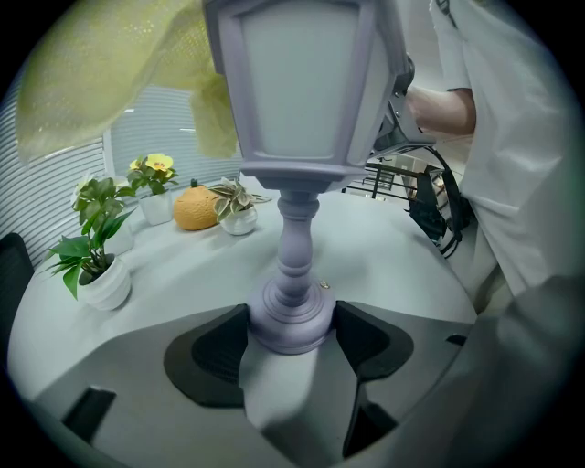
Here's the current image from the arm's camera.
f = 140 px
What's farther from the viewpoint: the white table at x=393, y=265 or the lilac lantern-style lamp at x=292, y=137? The white table.
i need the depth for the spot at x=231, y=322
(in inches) 2.6 in.
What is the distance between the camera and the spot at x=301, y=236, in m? 0.065 m.
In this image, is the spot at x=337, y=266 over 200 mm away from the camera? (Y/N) N.
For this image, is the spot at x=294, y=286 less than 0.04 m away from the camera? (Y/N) N.
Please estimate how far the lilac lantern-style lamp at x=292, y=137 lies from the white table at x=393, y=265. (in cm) 20.4 cm.
